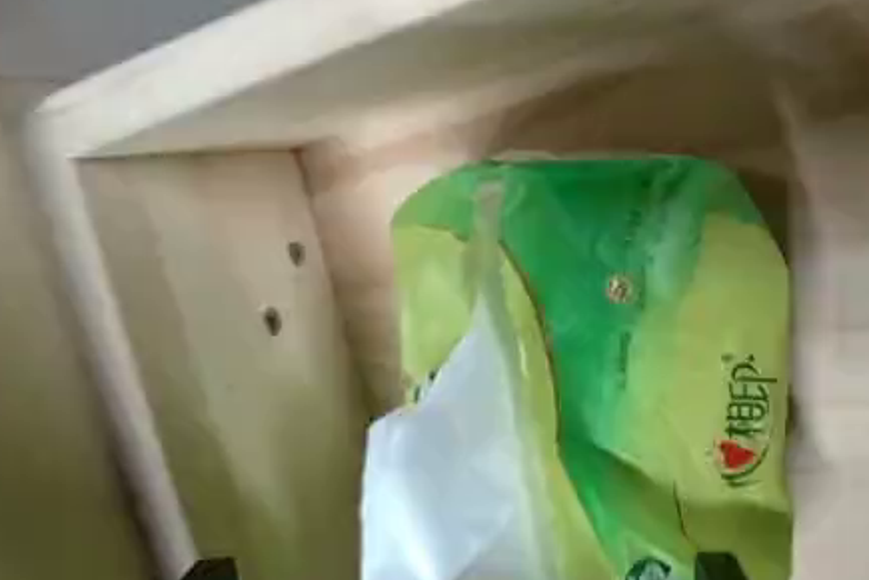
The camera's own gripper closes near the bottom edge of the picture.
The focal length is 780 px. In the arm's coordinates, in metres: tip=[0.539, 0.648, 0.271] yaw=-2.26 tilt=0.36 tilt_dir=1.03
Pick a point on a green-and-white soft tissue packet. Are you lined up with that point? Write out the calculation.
Green-and-white soft tissue packet: at (594, 407)
Spot straight below the gripper: (473, 562)
Offset right in the image ≈ 0.019 m
Offset up in the image ≈ 0.027 m
Image right, in the arm's axes = (cos(yaw), sin(yaw)) = (cos(-2.26), sin(-2.26)) = (-0.636, -0.772)
Image up, in the arm's axes = (-sin(yaw), cos(yaw)) = (0.772, -0.636)
Move = offset right × image right + offset up × image up = 0.019 × (-0.636, -0.772) + 0.027 × (0.772, -0.636) = (0.009, -0.032) m
Goal = tip + move = (0.539, 0.648) + (0.009, -0.032) = (0.548, 0.616) m
Length of the move = √(0.009² + (-0.032)²) = 0.033 m
Lined up (within 0.02 m)? 0.033 ≥ 0.02, so no
